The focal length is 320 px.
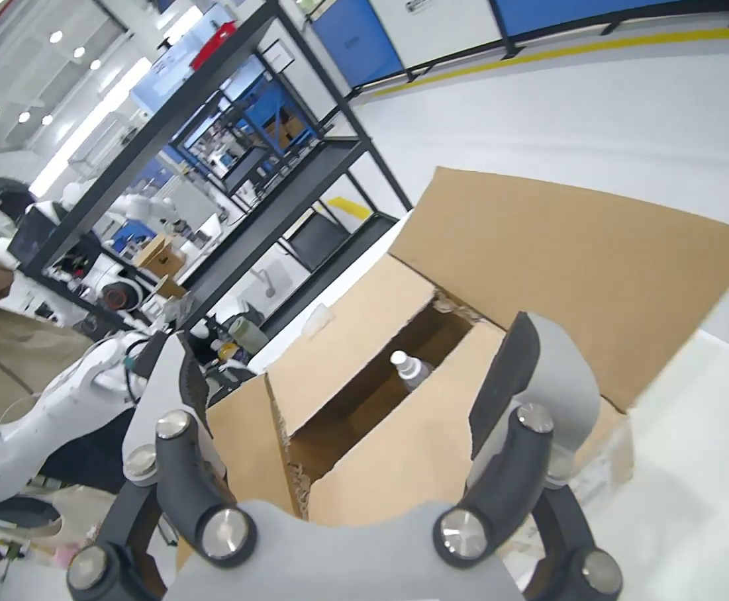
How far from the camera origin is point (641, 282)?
201 millimetres

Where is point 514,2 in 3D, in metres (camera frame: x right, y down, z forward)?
(1.022, -2.029, 2.096)

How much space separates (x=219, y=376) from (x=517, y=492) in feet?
1.712

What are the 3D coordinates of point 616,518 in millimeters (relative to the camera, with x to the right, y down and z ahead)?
(215, 188, 264)

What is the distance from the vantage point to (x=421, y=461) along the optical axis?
226mm

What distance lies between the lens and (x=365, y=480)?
24.2 centimetres

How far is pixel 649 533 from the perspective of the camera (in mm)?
246

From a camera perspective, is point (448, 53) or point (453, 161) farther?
point (448, 53)

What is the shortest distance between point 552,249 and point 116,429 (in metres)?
0.902

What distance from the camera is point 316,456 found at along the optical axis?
348 millimetres

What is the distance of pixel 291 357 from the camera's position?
0.399m

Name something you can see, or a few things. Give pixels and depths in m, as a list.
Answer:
- box [408,427]: 0.246 m

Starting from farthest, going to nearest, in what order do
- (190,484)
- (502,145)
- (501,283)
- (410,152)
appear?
1. (410,152)
2. (502,145)
3. (501,283)
4. (190,484)

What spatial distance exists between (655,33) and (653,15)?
0.102 m

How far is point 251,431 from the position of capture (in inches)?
13.87

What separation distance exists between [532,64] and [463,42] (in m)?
0.782

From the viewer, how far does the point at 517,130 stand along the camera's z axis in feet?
5.989

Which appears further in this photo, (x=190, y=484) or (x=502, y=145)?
(x=502, y=145)
